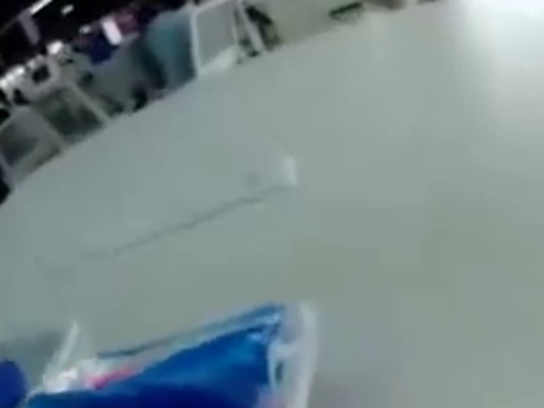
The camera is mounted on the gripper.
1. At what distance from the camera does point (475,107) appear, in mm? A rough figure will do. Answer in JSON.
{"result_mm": 366}
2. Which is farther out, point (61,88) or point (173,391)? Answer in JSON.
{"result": "point (61,88)"}
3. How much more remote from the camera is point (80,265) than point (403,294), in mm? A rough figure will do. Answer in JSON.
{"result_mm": 193}
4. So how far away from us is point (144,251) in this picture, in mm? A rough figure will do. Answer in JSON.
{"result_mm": 386}
